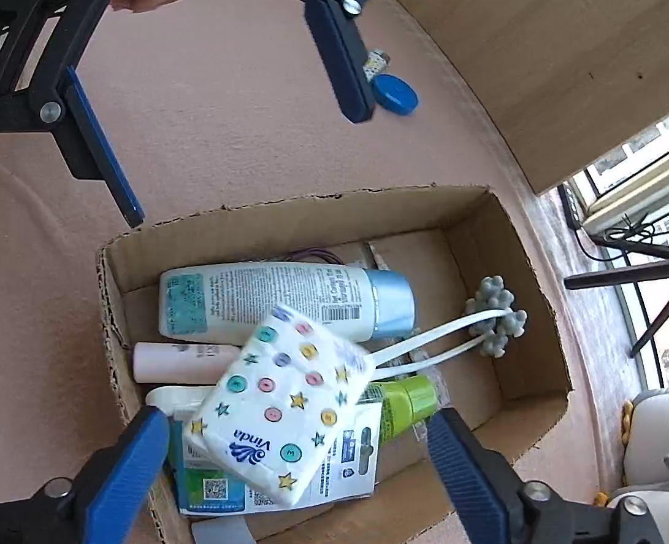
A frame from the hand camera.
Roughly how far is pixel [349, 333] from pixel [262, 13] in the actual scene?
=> 35.2 cm
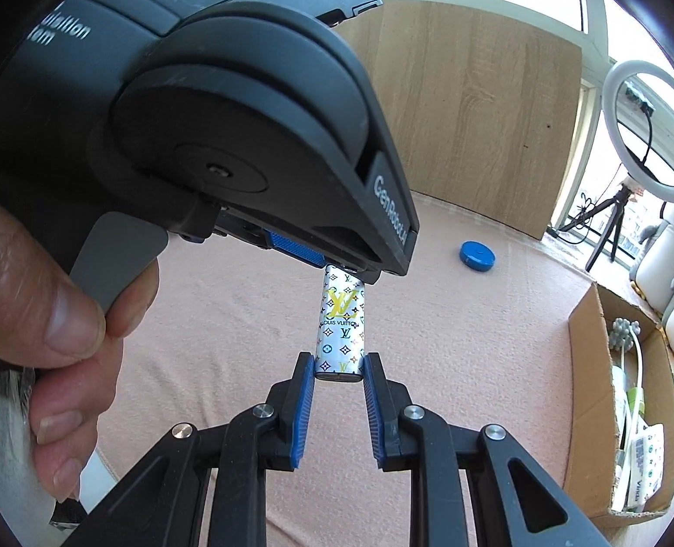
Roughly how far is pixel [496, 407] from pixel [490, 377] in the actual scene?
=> 2.9 cm
